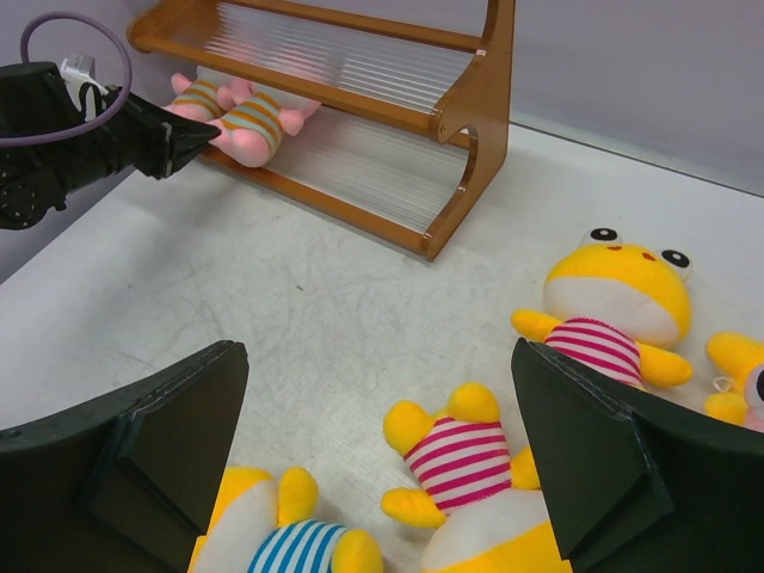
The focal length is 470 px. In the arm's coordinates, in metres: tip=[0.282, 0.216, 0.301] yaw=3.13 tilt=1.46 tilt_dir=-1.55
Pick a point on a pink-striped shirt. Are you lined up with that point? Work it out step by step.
Pink-striped shirt: at (460, 464)
Where the gripper would land if it went straight down: (439, 486)
Error right in the image ≈ 0.016 m
Error up in the image ≈ 0.014 m
Image right, in the arm's axes = (cos(yaw), sin(yaw)) = (cos(3.13), sin(3.13)) = (-1.000, 0.012)
Image up, in the arm's axes = (-sin(yaw), cos(yaw)) = (-0.012, -1.000)
Move = error right × image right + error up × image up = 0.016 × (-1.000, 0.012) + 0.014 × (-0.012, -1.000) = (-0.016, -0.014) m
New position = tip + move = (0.282, 0.216) + (-0.016, -0.014) = (0.266, 0.202) m
Distance to move = √((-0.016)² + (-0.014)²) = 0.021 m
Lined up (within 0.02 m)? 0.021 ≥ 0.02, so no
